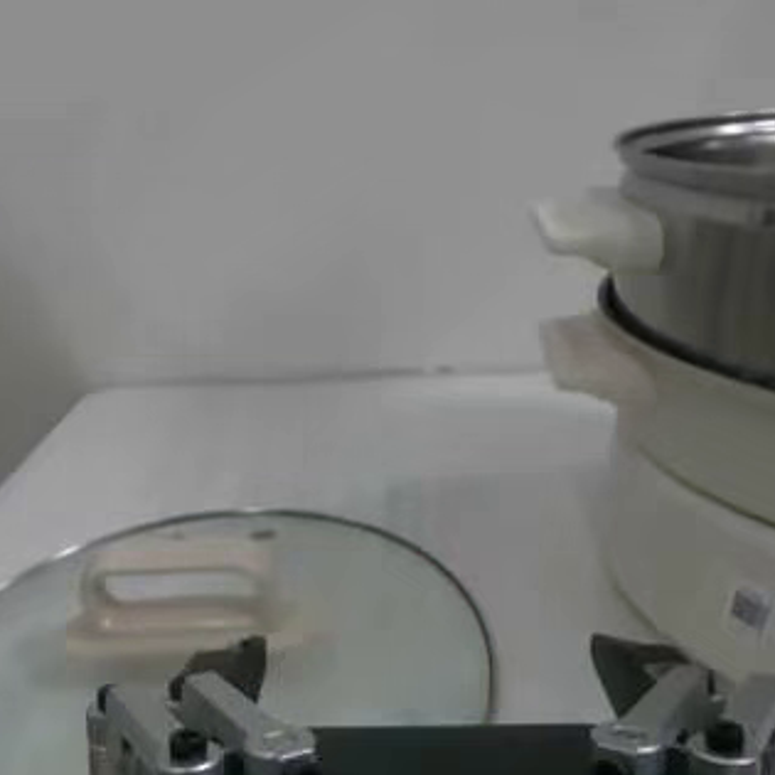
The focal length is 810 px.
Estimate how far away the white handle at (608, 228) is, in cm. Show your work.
True size: about 4.9 cm
Endpoints: (537, 228), (660, 228)
Apparent size = 660 - 537 = 123 px
Depth = focal length * true size / apparent size = 810 * 4.9 / 123 = 32.3 cm
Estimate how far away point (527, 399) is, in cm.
66.1
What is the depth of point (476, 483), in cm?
54.1
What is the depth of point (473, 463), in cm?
56.6
